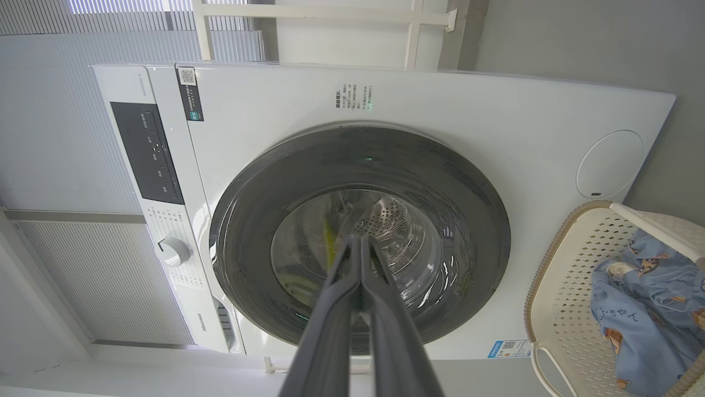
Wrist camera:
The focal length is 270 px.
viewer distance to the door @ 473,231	39 centimeters
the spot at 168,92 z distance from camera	33 centimeters
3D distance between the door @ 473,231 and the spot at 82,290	246 centimeters
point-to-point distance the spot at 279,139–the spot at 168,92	14 centimeters
